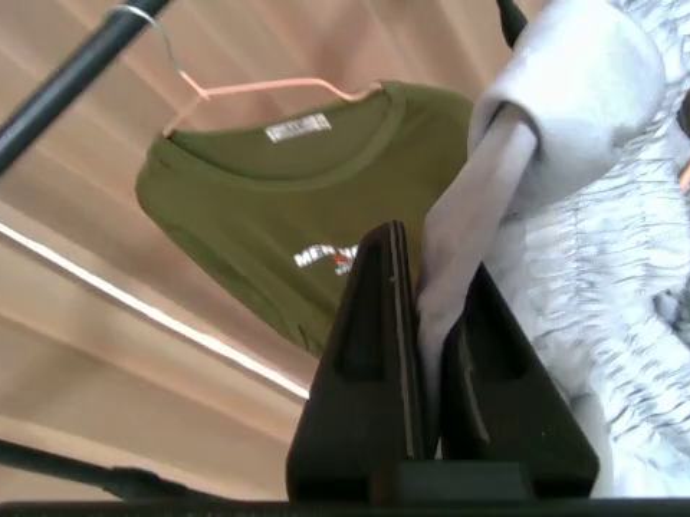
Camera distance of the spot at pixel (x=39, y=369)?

61.7 centimeters

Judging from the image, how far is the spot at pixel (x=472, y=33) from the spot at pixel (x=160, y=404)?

78.9 centimeters

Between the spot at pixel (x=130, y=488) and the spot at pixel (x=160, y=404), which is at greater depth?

the spot at pixel (x=160, y=404)

